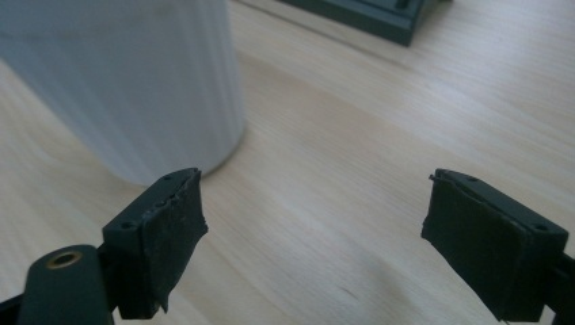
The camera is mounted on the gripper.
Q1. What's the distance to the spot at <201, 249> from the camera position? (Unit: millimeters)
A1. 133 millimetres

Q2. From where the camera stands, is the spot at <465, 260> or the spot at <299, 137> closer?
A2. The spot at <465, 260>

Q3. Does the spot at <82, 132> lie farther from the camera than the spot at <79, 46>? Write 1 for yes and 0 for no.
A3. 1

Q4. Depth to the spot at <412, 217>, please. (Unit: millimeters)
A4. 140 millimetres

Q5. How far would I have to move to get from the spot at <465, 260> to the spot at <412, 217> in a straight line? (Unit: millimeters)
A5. 61 millimetres

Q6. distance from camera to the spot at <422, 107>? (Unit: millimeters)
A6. 183 millimetres

